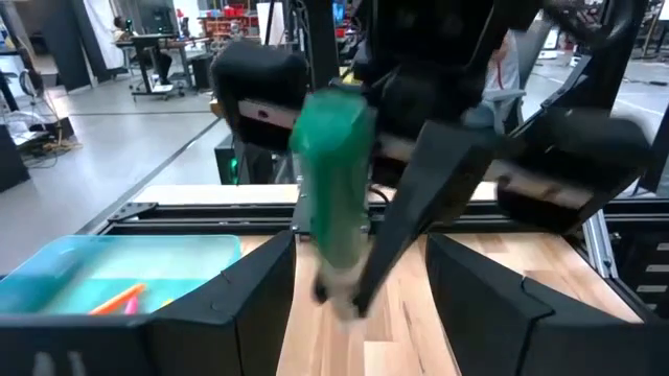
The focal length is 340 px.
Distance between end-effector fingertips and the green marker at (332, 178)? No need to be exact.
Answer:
The gap is 3 cm.
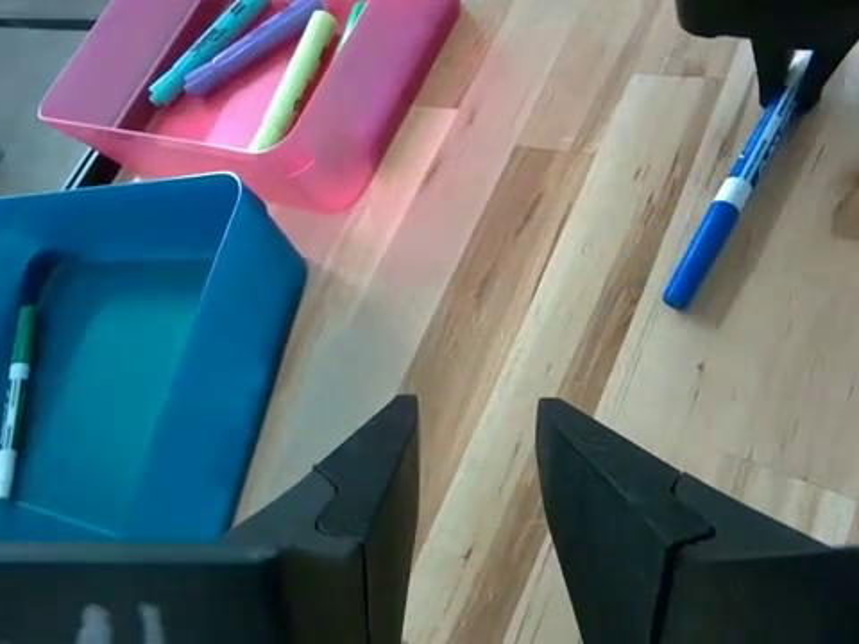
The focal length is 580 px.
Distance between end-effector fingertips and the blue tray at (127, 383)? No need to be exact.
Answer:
The gap is 30 cm.
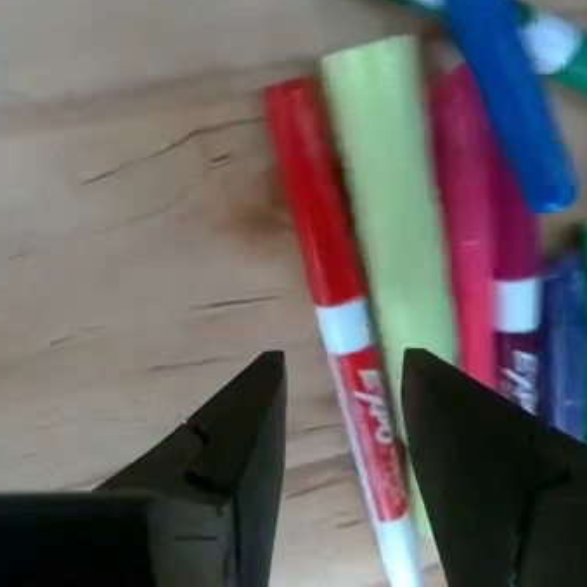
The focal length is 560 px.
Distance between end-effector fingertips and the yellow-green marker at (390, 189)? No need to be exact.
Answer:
The gap is 4 cm.
